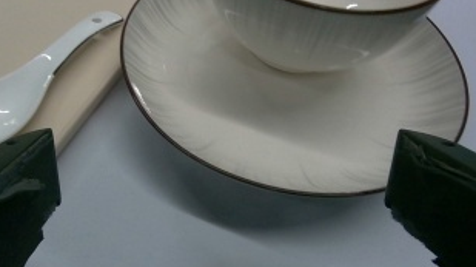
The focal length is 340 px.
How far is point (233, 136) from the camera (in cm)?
17.4
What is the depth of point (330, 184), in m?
0.150
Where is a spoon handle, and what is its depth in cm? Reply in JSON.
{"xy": [102, 19], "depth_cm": 21.7}
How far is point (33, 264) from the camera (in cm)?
14.3
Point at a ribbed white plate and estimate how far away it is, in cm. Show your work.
Location: (293, 131)
Edges: (122, 45), (460, 133)
Apparent size = √((460 - 122)² + (133 - 45)²) = 349 px
True size ≈ 17.2 cm
Distance from the camera = focal length · true size / apparent size = 340 · 17.2 / 349 = 16.8 cm
